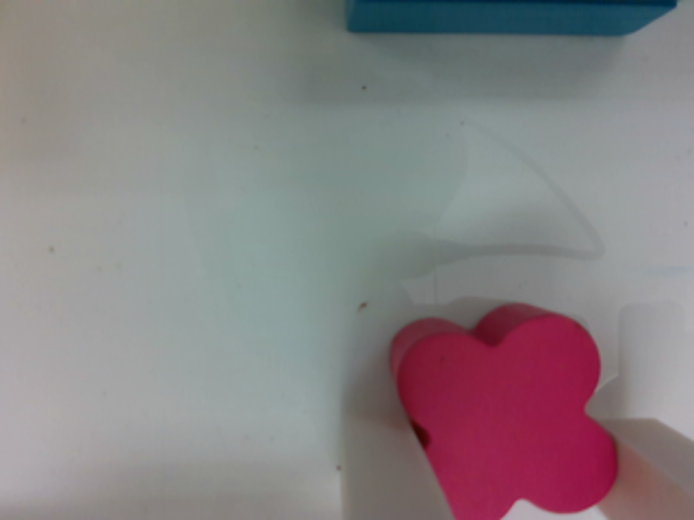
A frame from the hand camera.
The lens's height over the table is 15 centimetres.
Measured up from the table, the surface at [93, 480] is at 0 centimetres.
